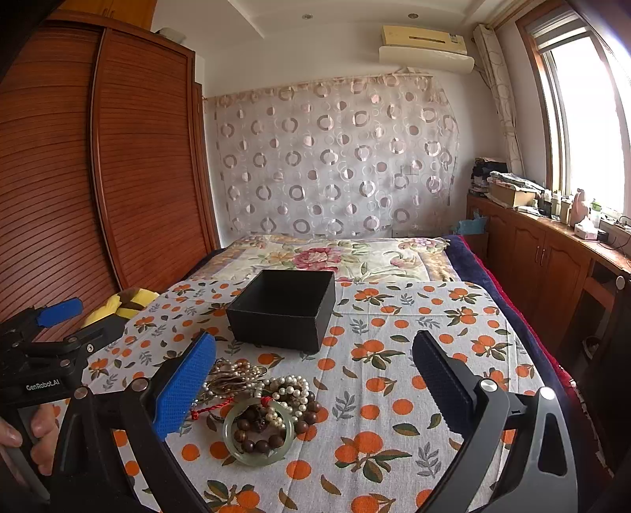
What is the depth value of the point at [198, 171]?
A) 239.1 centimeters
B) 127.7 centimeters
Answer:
B
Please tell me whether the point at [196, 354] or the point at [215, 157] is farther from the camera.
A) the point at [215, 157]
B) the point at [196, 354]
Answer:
A
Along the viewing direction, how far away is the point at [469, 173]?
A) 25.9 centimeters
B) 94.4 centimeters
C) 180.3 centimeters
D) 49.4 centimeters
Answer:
C
